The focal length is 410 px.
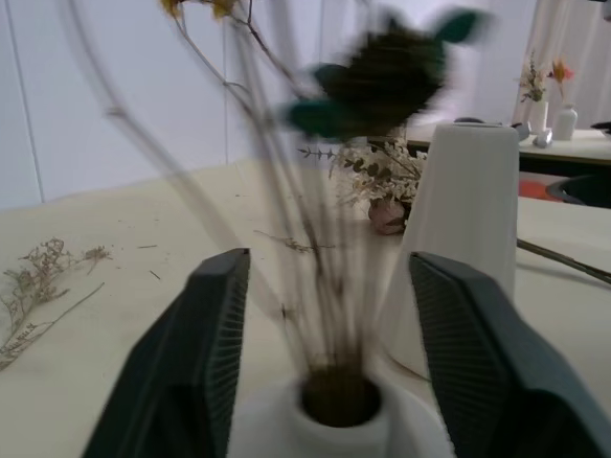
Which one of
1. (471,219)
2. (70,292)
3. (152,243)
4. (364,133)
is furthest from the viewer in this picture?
(152,243)

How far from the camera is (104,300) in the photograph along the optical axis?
343 mm

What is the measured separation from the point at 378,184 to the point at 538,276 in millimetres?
192

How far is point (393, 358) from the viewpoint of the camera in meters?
0.25

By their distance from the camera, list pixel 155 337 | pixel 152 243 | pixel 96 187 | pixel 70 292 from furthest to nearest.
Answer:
1. pixel 96 187
2. pixel 152 243
3. pixel 70 292
4. pixel 155 337

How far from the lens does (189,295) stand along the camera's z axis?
0.07 meters

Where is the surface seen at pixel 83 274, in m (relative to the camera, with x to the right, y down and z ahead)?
(-0.209, 0.043, 0.385)

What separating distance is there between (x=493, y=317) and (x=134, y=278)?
1.210 ft

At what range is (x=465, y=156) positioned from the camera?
0.21m

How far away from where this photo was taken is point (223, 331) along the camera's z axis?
70mm

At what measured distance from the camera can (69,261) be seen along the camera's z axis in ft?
1.34

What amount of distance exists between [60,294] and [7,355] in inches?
3.26

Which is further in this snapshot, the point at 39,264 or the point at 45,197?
the point at 45,197

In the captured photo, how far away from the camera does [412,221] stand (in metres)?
0.23

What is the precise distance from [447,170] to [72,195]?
0.61m

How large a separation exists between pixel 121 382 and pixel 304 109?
69mm

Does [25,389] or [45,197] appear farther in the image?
[45,197]

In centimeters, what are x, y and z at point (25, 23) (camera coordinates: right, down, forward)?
(-36.2, -26.7, 53.5)

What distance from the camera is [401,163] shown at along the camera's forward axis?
0.47 m

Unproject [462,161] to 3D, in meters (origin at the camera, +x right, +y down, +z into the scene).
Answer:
(0.080, -0.034, 0.212)

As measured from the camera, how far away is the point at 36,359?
0.27 metres

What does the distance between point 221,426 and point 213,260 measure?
3.3cm
